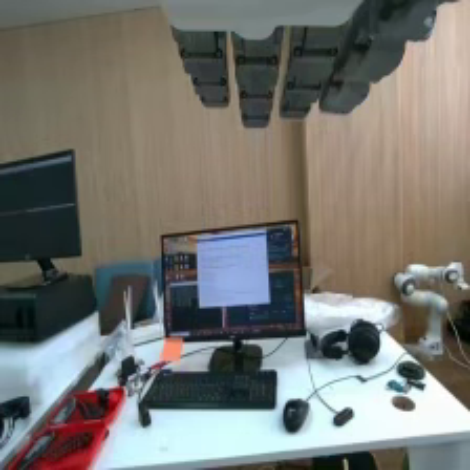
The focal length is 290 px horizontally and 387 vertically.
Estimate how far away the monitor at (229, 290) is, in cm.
113.2
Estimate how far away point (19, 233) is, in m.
1.228
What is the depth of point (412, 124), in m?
2.527
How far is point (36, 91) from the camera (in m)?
2.624
